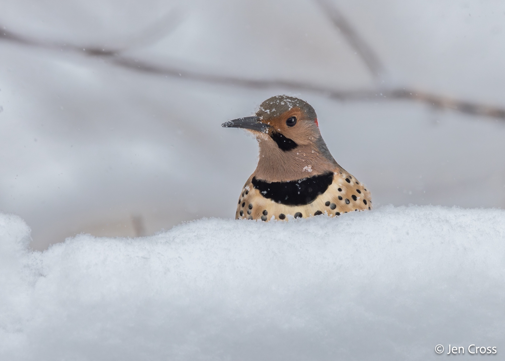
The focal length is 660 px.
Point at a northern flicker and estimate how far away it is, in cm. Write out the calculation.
Location: (295, 167)
Endpoints: (256, 112), (331, 216)
Apparent size = √((331 − 256)² + (216 − 112)²) = 128 px
Physical size ≈ 8.2 cm
Distance = focal length × physical size ÷ apparent size = 660 × 8.2 ÷ 128 = 42.3 cm
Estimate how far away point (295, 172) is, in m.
0.42
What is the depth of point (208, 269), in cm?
29.7
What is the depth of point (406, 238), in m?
0.31
